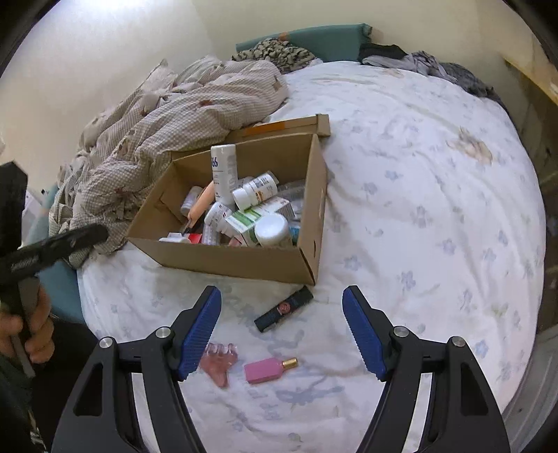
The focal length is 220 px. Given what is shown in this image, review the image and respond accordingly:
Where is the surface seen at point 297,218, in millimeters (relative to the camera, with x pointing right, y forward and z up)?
(23, 302, 18)

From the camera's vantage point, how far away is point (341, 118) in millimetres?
440

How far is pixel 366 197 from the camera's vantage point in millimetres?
302

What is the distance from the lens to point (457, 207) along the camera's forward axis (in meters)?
0.237

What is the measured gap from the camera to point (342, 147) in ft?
1.233

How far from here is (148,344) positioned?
6.2 centimetres

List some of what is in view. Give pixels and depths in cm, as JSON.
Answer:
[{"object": "quilt", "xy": [174, 115], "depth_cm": 38.2}, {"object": "tube", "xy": [283, 308], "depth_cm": 24.5}, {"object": "nearly full box", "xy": [223, 260], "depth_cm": 24.3}, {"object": "sheet", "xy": [419, 209], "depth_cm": 26.3}, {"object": "bottles", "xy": [260, 191], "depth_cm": 28.4}, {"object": "hair clip", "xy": [220, 362], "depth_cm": 21.9}]

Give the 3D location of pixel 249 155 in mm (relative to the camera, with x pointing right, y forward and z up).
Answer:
(-51, 330, 123)

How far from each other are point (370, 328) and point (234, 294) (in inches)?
9.24

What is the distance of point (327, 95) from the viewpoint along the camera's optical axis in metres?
0.559

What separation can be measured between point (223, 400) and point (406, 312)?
0.241 metres

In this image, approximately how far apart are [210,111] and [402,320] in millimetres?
505

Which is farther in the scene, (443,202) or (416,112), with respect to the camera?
(416,112)

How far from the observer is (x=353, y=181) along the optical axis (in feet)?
1.065

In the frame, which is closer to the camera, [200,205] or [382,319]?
[382,319]

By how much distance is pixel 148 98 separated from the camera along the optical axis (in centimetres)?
47.3

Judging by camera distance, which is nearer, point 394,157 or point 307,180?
point 307,180

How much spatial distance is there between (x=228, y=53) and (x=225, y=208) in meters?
1.647
